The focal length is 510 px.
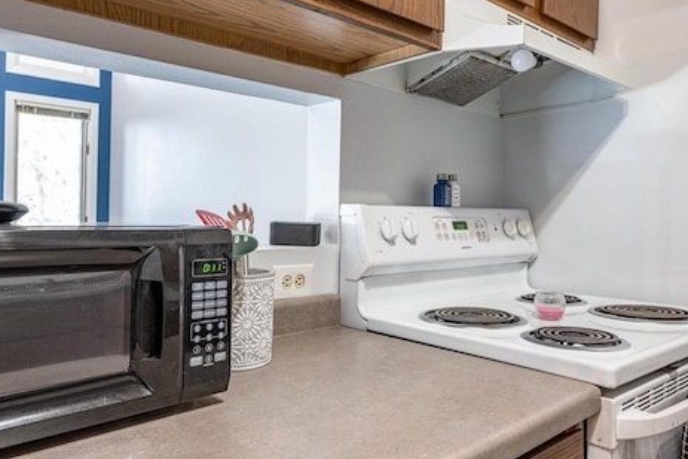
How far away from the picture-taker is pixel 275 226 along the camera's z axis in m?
1.39

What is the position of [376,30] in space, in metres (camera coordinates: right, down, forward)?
(0.07, -0.41, 1.06)

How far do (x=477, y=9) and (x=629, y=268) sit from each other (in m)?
0.98

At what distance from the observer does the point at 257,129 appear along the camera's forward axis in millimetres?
1994

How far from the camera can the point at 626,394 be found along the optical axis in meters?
0.93

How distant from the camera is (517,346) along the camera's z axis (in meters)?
1.03

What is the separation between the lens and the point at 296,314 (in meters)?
1.29

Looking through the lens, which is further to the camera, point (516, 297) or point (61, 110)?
point (61, 110)

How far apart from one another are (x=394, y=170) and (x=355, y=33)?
55 centimetres

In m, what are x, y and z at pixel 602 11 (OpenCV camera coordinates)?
(0.85, -0.72, 1.76)

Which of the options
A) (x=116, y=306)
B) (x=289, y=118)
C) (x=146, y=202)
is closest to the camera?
(x=116, y=306)

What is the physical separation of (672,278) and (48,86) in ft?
13.2

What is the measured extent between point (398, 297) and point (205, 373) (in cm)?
79

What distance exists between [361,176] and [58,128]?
328cm

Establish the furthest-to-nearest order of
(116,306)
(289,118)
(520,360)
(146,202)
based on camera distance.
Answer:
(146,202) → (289,118) → (520,360) → (116,306)

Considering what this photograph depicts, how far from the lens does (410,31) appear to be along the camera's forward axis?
43.3 inches

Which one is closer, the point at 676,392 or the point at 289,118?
the point at 676,392

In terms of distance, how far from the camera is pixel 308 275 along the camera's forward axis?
135cm

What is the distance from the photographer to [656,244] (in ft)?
5.37

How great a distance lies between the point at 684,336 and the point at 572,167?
818mm

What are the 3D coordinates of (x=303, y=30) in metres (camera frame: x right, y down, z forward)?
(-0.09, -0.43, 1.11)

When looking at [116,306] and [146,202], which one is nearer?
[116,306]

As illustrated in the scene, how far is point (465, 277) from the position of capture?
1.68 m
